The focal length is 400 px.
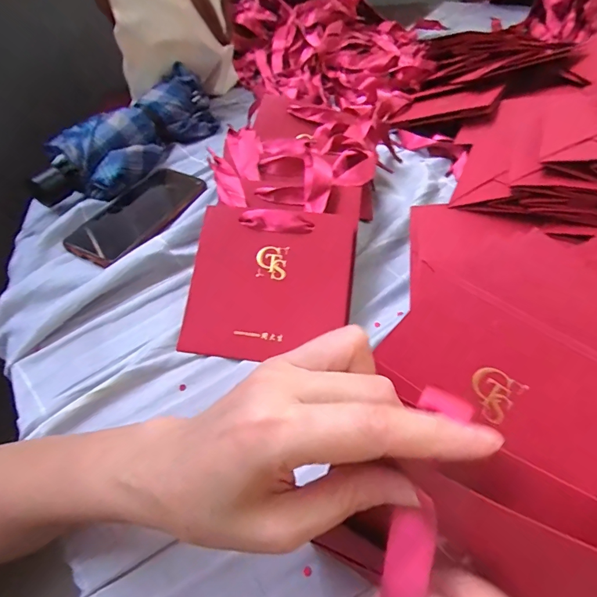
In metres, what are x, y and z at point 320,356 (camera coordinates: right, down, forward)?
(0.009, 0.024, 0.165)

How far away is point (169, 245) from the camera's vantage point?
0.401 metres

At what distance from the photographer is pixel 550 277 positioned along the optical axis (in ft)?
0.848

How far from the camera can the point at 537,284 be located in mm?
258

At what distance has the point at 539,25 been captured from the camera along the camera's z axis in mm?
777

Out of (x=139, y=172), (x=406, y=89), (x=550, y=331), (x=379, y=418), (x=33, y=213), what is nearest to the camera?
(x=379, y=418)

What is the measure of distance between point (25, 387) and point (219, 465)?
10.48 inches

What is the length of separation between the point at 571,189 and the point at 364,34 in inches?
22.59

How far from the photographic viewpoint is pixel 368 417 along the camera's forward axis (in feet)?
0.454

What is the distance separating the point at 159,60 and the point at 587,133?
0.526m

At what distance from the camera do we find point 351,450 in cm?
13.5

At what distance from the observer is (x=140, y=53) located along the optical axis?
534 millimetres

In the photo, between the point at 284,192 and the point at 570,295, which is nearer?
the point at 570,295

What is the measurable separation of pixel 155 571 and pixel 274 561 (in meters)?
0.072

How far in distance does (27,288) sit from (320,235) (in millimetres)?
280

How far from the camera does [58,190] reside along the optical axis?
476 millimetres

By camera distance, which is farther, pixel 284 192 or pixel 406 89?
pixel 406 89

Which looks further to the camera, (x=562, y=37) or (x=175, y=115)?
(x=562, y=37)

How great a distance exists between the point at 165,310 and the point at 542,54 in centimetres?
55.6

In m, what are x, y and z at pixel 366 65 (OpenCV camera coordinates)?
(0.115, -0.395, 0.673)

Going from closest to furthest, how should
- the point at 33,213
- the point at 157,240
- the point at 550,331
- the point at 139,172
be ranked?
1. the point at 550,331
2. the point at 157,240
3. the point at 33,213
4. the point at 139,172

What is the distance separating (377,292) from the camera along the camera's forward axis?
1.252ft

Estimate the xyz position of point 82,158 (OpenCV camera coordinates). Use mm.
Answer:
(-246, -159, 453)
